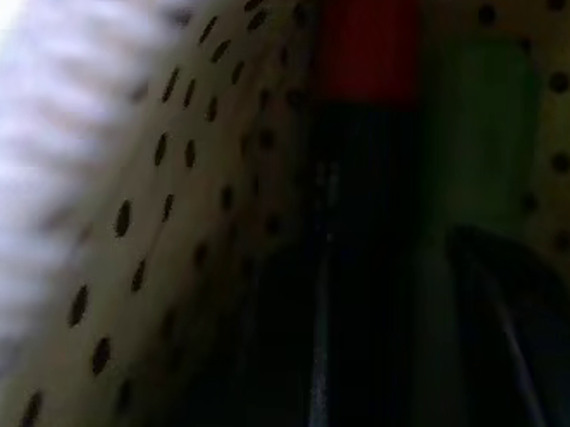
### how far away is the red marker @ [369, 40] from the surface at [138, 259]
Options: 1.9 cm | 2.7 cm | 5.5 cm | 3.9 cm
5.5 cm

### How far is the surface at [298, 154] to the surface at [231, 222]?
2.0 cm.

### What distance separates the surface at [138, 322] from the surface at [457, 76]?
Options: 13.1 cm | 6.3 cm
6.3 cm

